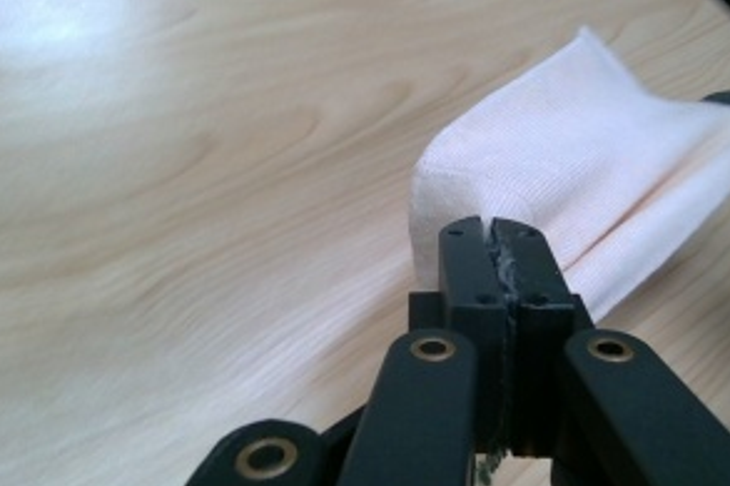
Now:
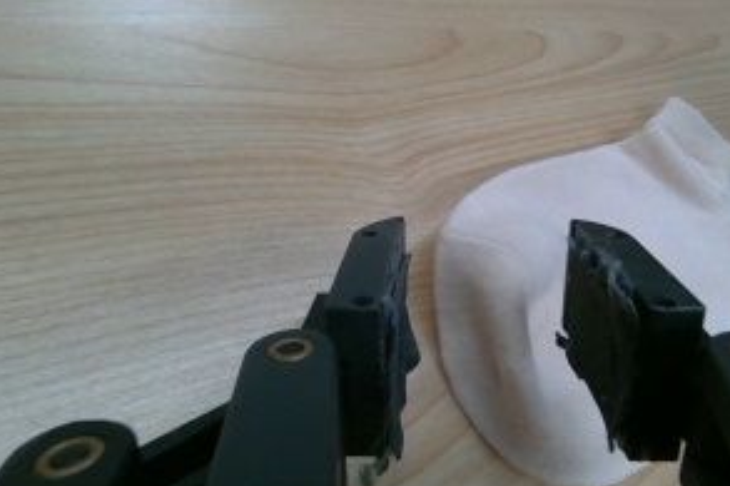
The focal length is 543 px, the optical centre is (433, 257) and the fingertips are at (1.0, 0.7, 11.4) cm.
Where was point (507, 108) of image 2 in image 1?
[268, 202]
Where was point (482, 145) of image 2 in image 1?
[236, 251]
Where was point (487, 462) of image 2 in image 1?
out of view
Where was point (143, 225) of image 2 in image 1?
out of view
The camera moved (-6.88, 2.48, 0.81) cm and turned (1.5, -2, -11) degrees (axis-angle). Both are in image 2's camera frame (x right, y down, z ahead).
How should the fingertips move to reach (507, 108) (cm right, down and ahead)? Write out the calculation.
Same point in image 1: (268, 202)
Lens distortion: small
Without the rotation = (268, 202) rotated by (-1.5, 2, 11) degrees = (301, 188)
Parallax in x = 301 − 507 = -206 px
Pixels from centre = 301 − 433 = -132 px
Depth = (focal length × move right − pixels from centre × move ahead) / parallax = (543 × (-6.88) − (-132) × 0.81) / (-206) = (-3735.84 − (-106.92)) / (-206) = -3628.92 / (-206) = 17.6 cm
Right of the camera = (x − centre x) × depth / focal length = (507 − 433) × 17.6 / 543 = 2.4 cm
Down from the camera = (y − centre y) × depth / focal length = (108 − 257) × 17.6 / 543 = -4.8 cm
From the fingertips = (right, down, depth) − fingertips = (2.4, -4.8, 17.6) − (1.0, 0.7, 11.4) = (1.4, -5.5, 6.2) cm
Would the fingertips close on that exact spot? no
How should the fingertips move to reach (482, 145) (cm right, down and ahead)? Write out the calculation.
Same point in image 1: (236, 251)
Lens distortion: small
Without the rotation = (236, 251) rotated by (-1.5, 2, 11) degrees = (261, 230)
Parallax in x = 261 − 482 = -221 px
Pixels from centre = 261 − 433 = -172 px
Depth = (focal length × move right − pixels from centre × move ahead) / parallax = (543 × (-6.88) − (-172) × 0.81) / (-221) = (-3735.84 − (-139.32)) / (-221) = -3596.52 / (-221) = 16.3 cm
Right of the camera = (x − centre x) × depth / focal length = (482 − 433) × 16.3 / 543 = 1.5 cm
Down from the camera = (y − centre y) × depth / focal length = (145 − 257) × 16.3 / 543 = -3.4 cm
From the fingertips = (right, down, depth) − fingertips = (1.5, -3.4, 16.3) − (1.0, 0.7, 11.4) = (0.5, -4.1, 4.9) cm
Would the fingertips close on that exact spot? no
